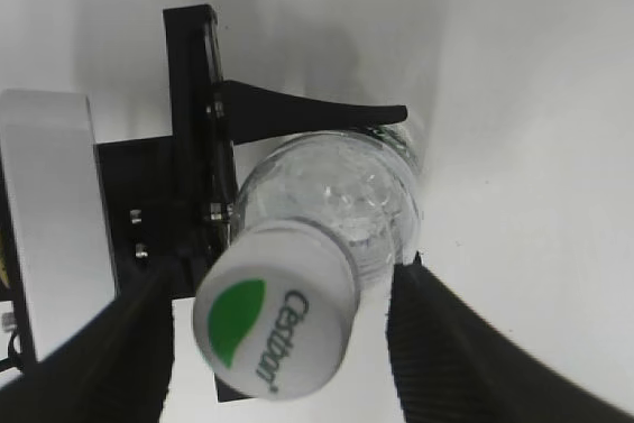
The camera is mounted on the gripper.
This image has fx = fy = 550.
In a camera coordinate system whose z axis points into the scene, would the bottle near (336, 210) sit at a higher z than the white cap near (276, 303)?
yes
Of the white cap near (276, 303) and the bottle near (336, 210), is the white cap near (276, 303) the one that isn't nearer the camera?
no
